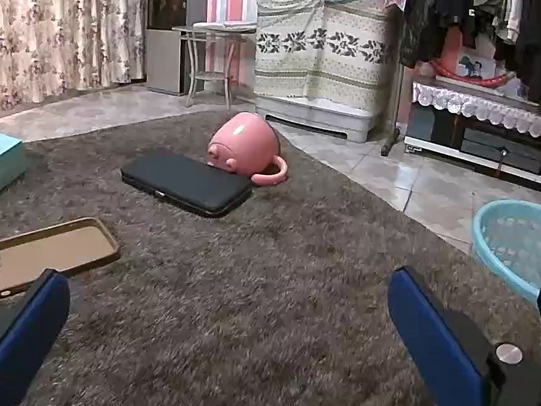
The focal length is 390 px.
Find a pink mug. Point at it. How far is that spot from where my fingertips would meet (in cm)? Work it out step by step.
Where the fingertips would meet: pixel (225, 265), depth ~ 13.1 cm
Pink mug: pixel (246, 150), depth ~ 47.4 cm
Ahead = object depth - fingertip depth = 47.4 - 13.1 = 34.3 cm
Right of the fingertips ~ 2.5 cm
Down from the fingertips ~ -5.1 cm
Total distance = sqrt(ahead**2 + right**2 + down**2) = sqrt(34.3**2 + 2.5**2 + (-5.1)**2) = 34.8 cm
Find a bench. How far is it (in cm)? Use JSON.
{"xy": [227, 393], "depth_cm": 21.8}
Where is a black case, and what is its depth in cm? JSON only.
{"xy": [186, 182], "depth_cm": 45.6}
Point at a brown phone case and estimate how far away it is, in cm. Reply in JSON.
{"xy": [42, 258], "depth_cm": 33.1}
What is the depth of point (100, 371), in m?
0.23
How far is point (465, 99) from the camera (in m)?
1.80
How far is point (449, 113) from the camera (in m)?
1.89
